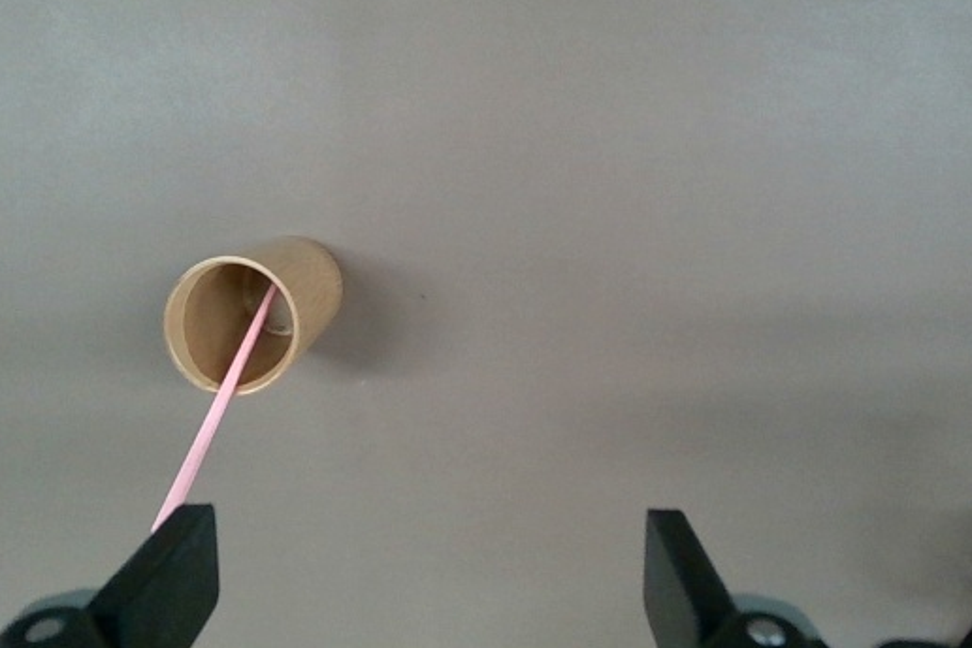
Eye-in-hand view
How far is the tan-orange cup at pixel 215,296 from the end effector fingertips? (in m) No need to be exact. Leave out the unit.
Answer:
0.35
